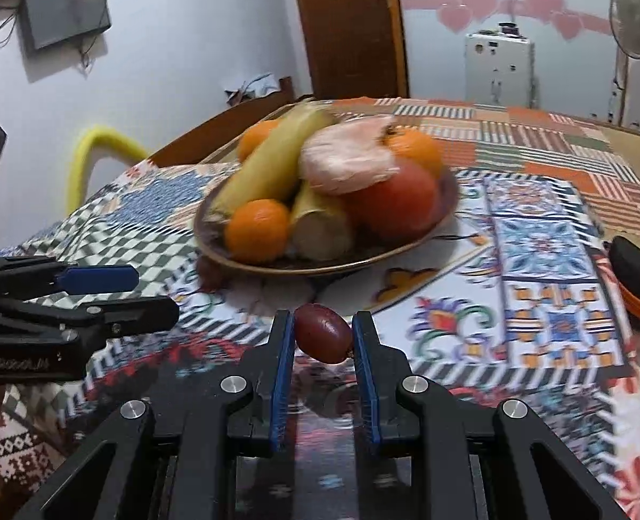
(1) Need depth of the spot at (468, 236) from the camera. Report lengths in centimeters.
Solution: It's 20.6 centimeters away.
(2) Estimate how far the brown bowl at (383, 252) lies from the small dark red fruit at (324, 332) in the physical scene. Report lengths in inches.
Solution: Best guess: 2.6 inches.
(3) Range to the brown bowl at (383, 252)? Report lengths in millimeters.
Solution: Around 165 millimeters.
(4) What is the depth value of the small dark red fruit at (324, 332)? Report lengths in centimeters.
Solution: Somewhere near 11.5 centimeters.
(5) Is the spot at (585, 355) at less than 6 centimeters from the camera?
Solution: no
